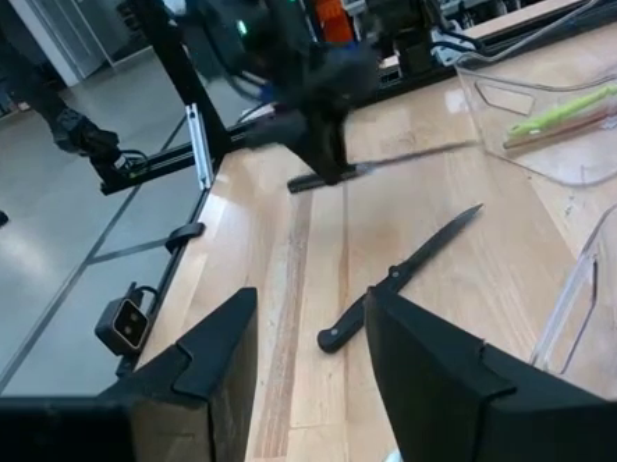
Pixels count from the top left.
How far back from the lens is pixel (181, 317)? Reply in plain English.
I'd say 19.5 inches.

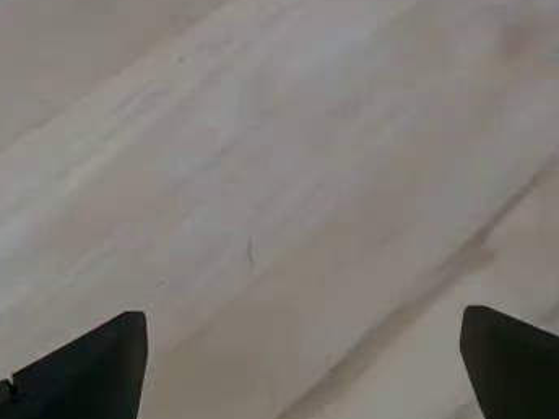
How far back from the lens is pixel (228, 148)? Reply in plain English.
I'd say 8.1 inches.

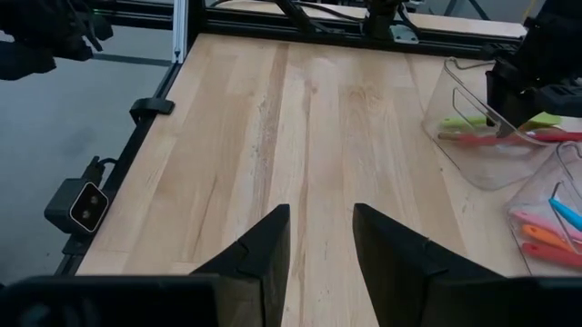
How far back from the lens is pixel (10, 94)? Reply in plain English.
I'd say 63.5 inches.

